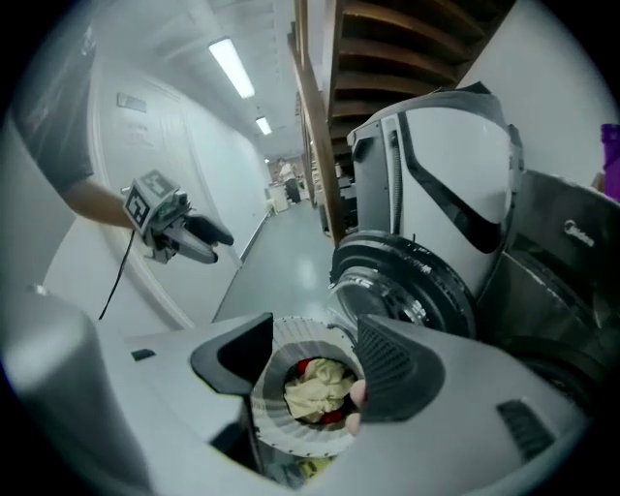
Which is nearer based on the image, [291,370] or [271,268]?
[291,370]

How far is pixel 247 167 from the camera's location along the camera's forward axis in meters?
2.82

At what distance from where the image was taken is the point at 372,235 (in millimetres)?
313

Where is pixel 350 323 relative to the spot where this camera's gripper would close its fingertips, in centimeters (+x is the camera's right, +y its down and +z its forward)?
(9.9, 15.9, 25.5)

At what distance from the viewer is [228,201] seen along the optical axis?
180.4 cm

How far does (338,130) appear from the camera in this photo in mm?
1212

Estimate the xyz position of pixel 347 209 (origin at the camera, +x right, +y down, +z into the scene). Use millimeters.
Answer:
(376, -418, 1708)

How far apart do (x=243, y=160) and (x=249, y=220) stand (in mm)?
1398

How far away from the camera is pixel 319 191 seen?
65.93 inches

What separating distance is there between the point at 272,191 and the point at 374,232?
3.98m

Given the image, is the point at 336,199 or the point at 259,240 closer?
the point at 336,199

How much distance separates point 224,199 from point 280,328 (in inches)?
73.36

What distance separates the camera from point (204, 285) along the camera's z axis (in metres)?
1.07

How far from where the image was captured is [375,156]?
0.52m

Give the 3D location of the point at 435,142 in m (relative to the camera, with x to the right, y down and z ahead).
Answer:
(0.338, -0.288, 0.293)

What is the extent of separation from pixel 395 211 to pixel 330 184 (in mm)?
935

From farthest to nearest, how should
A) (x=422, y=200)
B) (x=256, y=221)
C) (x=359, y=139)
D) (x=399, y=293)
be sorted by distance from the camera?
(x=256, y=221) > (x=359, y=139) > (x=422, y=200) > (x=399, y=293)

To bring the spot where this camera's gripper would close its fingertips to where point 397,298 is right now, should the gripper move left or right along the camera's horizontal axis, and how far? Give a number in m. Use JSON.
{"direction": "right", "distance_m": 0.167}

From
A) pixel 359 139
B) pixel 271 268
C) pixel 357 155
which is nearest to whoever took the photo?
pixel 359 139

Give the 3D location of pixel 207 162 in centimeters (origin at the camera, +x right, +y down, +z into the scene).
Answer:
(-132.3, -100.7, 140.9)

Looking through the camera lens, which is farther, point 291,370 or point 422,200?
point 291,370

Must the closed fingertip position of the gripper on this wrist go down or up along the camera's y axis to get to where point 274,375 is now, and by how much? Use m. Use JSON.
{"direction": "down", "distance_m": 0.476}

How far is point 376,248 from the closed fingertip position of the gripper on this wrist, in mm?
232

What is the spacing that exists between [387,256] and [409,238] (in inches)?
12.38

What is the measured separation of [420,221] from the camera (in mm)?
433

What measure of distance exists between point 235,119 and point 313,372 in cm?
417.0

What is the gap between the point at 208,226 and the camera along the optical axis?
24.6cm
